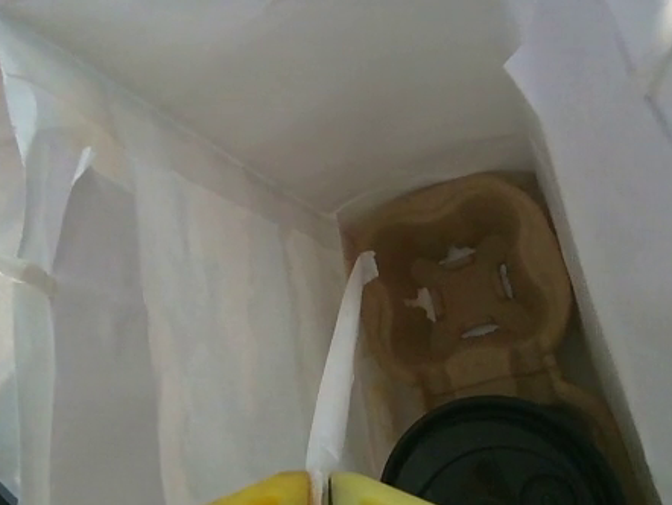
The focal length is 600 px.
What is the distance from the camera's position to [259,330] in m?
0.215

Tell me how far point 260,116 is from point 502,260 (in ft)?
0.623

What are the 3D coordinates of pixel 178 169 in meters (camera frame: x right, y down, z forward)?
(-0.050, -0.026, 0.190)

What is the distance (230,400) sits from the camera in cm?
18.4

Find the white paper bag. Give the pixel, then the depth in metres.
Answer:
(242, 78), 0.184 metres

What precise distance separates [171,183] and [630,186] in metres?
0.128

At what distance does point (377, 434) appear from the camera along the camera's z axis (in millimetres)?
307

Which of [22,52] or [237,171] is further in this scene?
[237,171]

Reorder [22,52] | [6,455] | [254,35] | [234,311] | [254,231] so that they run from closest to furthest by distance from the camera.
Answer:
[22,52] → [254,35] → [234,311] → [254,231] → [6,455]

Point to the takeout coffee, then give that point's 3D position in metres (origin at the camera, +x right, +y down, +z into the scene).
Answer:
[508, 498], at (0.060, 0.086, 0.206)

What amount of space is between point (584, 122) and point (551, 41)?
1.8 centimetres

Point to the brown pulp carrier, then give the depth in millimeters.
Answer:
(455, 268), 352 millimeters

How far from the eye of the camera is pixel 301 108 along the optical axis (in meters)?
0.208

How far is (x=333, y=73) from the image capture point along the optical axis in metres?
0.191

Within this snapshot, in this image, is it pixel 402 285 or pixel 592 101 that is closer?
pixel 592 101

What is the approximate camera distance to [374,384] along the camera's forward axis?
0.315 m

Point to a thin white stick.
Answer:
(333, 368)

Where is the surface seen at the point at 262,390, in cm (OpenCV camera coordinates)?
(-2.6, 4.8, 20.4)

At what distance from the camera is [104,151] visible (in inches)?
6.10

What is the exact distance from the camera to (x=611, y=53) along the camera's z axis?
0.102 meters

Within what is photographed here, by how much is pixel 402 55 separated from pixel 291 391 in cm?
12.5
